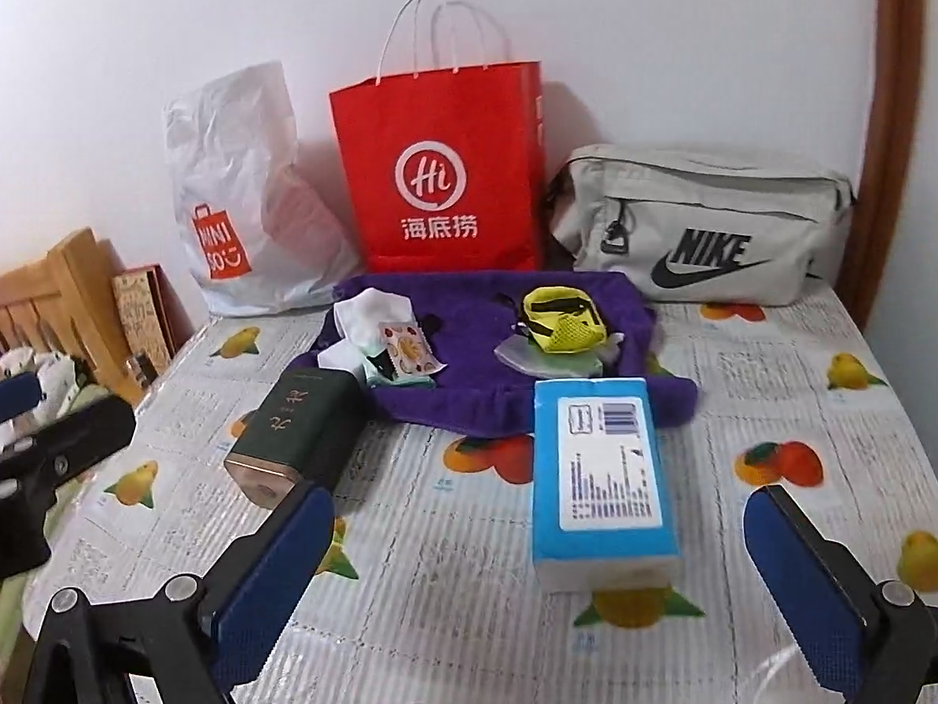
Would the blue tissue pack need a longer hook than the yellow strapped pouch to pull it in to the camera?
no
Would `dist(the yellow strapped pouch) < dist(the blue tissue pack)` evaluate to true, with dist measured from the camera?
no
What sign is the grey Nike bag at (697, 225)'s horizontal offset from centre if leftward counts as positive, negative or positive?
negative
